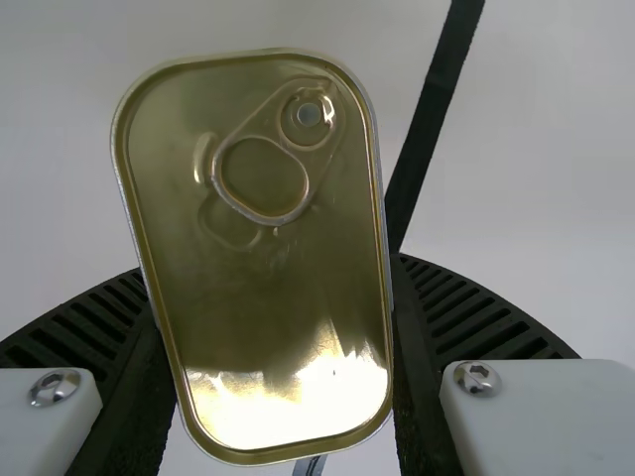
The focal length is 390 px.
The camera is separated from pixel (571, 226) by 10 in.
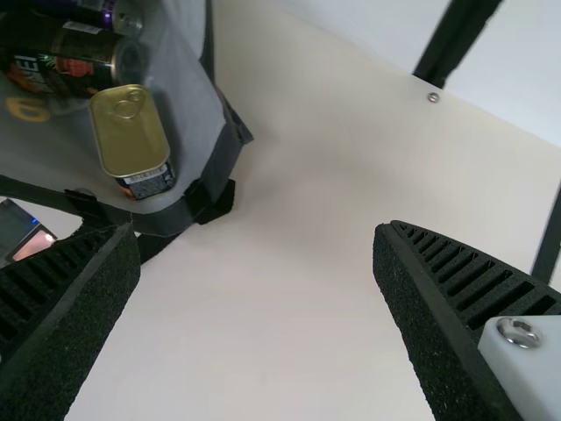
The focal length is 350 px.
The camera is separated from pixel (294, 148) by 14 in.
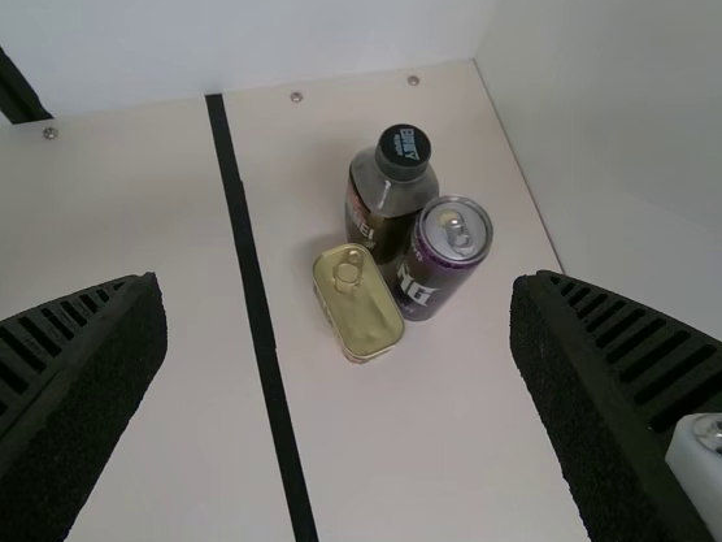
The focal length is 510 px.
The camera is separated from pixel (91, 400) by 3 in.
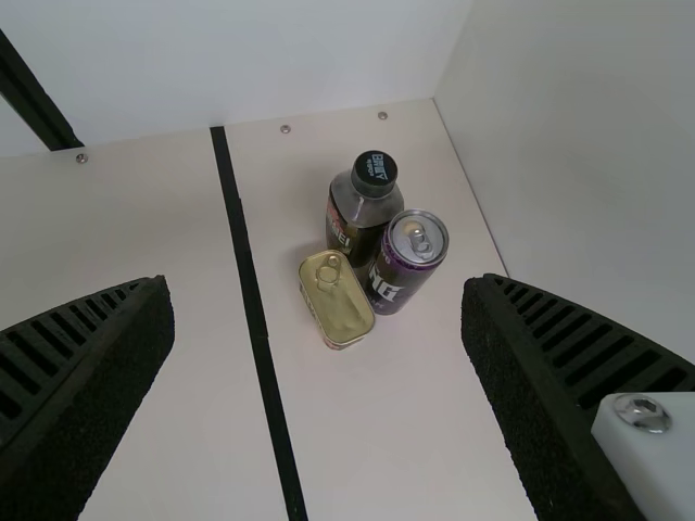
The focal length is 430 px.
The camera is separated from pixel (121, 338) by 3 in.
